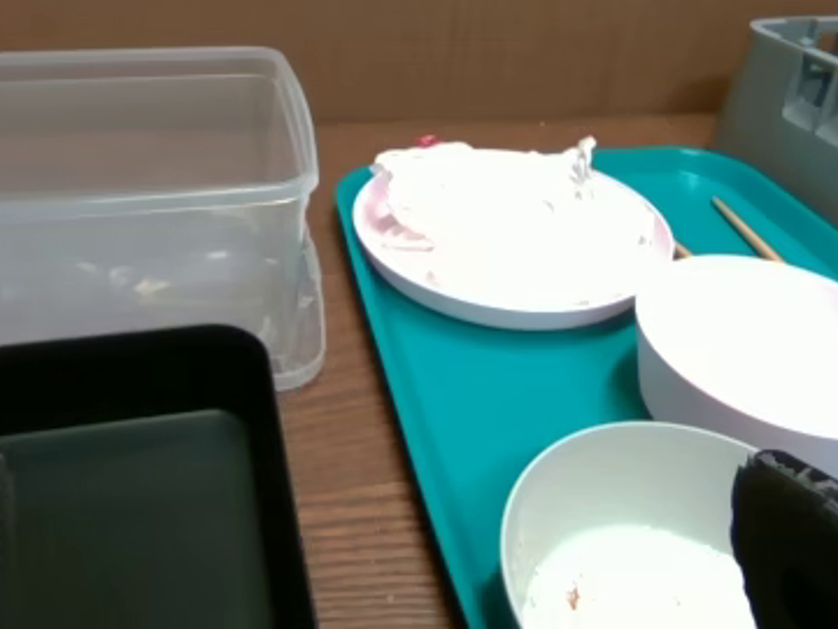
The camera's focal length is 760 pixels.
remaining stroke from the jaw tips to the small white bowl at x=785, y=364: 216 mm
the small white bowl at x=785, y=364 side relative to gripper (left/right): right
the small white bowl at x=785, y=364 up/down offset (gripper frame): 148 mm down
